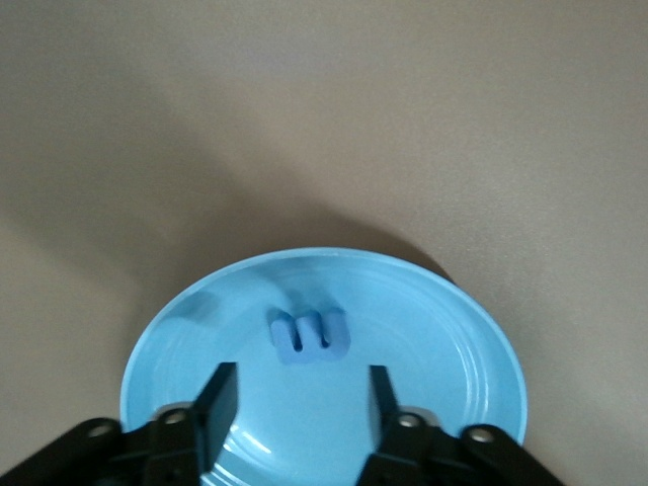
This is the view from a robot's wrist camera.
Please compute the straight-line distance between the point at (565, 174) and the point at (294, 297). [metres]
0.136 m
The point at (213, 229) to the point at (266, 288), how far, in metres?
0.037 m
how far away is the point at (154, 348) from the camera in this shot
[metres]
0.183 m
Which has more distance from the camera: the point at (578, 393) or the point at (266, 288)?
the point at (578, 393)
